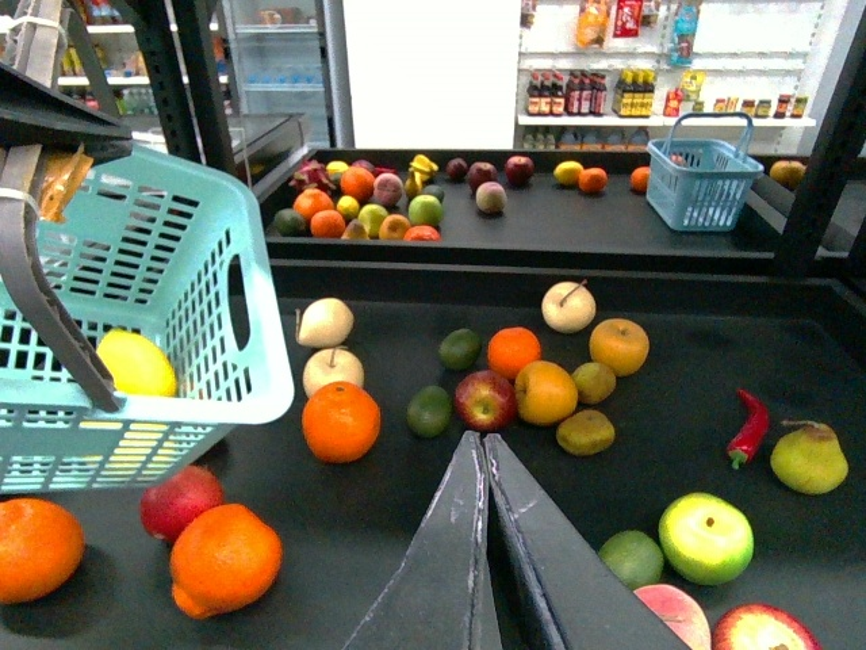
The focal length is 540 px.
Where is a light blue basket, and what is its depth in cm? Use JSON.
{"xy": [701, 179], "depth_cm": 118.3}
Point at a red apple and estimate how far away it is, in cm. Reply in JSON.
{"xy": [485, 398], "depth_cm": 69.1}
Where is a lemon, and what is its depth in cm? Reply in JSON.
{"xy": [140, 366], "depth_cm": 50.4}
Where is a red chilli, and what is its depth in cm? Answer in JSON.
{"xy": [744, 446], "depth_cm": 64.1}
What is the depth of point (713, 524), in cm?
50.6
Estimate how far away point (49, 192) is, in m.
0.257
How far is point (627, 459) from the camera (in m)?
0.668
